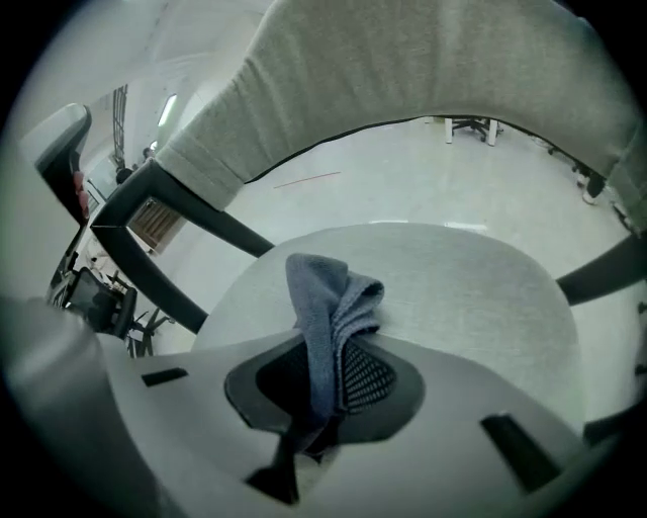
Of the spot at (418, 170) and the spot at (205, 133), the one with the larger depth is the spot at (418, 170).
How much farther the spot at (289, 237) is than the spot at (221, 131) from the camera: eighty-eight centimetres.
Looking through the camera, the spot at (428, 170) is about ninety-four centimetres away.
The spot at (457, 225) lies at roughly sixty-two centimetres from the camera.
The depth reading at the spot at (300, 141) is nineteen centimetres.
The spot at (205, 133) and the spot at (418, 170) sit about one hundred thirty centimetres from each other.
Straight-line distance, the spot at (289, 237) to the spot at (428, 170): one hundred fifteen centimetres.
